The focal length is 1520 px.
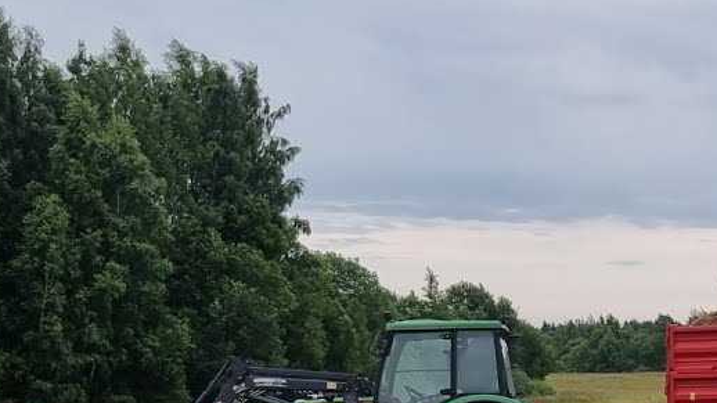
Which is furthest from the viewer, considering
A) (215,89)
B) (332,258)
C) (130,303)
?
(332,258)

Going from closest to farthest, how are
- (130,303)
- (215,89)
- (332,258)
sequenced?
(130,303)
(215,89)
(332,258)

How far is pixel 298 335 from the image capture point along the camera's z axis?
49465mm

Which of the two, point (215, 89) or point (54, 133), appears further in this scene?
point (215, 89)

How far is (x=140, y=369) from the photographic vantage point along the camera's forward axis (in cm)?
4179

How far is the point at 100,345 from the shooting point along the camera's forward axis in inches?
1551

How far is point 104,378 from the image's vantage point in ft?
134

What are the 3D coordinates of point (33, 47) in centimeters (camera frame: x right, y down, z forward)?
(-869, -412, 4291)

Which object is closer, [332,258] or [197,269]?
[197,269]

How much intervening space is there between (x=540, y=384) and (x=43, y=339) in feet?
123

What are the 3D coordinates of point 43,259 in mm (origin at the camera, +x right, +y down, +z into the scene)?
(-7719, 1475, 38843)

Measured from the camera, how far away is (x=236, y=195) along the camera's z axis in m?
49.3

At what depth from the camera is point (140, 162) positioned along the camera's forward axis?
41.4m

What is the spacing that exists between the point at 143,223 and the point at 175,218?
500 cm

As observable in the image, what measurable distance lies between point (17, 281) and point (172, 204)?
343 inches

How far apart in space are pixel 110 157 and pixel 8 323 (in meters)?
5.22

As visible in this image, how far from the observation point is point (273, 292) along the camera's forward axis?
46.5 meters

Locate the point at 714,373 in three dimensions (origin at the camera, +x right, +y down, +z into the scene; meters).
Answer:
(3.18, 1.53, 13.29)

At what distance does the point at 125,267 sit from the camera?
39.9 m

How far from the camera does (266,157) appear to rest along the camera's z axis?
50775 millimetres

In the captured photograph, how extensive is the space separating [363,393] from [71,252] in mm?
25964

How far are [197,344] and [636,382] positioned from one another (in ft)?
112
